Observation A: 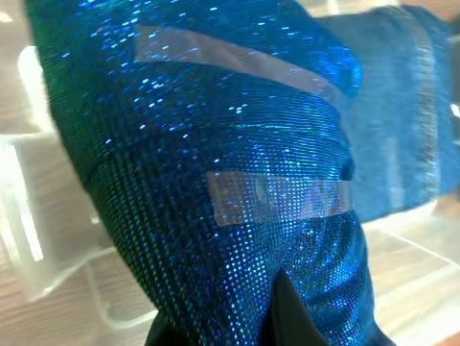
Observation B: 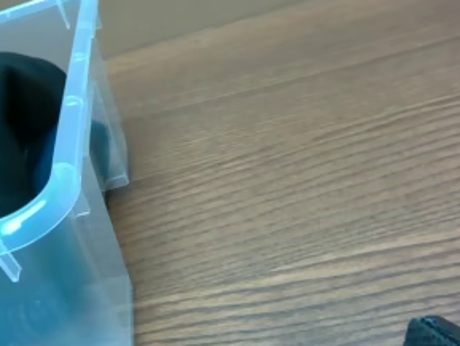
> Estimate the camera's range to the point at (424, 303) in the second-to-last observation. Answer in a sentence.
Its depth is about 0.338 metres.
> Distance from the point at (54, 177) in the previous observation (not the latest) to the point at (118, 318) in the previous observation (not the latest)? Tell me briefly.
approx 0.132 metres
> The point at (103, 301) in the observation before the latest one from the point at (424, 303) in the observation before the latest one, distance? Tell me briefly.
Roughly 0.334 metres.
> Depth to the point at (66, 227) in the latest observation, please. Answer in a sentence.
The camera is 0.191 metres from the point at (66, 227) in the latest observation.
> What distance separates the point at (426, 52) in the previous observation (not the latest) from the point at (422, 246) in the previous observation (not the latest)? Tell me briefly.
Around 0.210 metres.
